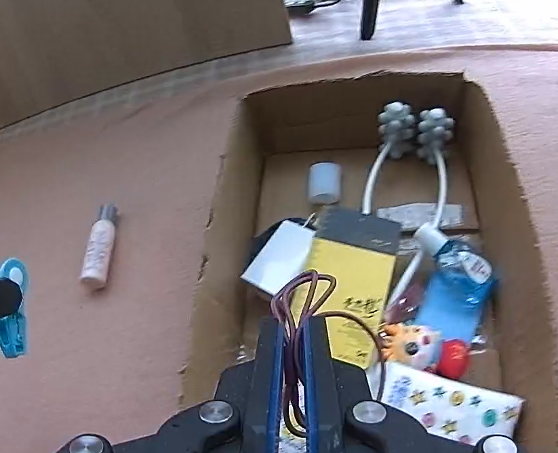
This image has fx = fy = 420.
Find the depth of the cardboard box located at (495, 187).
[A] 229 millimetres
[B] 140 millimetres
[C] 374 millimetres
[A] 229 millimetres
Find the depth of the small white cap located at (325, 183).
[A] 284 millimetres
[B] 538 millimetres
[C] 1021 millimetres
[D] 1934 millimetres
[A] 284 millimetres
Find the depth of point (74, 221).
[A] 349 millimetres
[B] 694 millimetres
[A] 349 millimetres
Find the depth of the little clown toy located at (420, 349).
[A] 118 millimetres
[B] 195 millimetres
[B] 195 millimetres
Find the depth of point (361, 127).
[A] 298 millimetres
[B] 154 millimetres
[A] 298 millimetres
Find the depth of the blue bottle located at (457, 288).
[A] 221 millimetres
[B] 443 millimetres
[A] 221 millimetres
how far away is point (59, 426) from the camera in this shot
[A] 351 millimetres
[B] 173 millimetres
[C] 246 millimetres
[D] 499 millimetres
[C] 246 millimetres
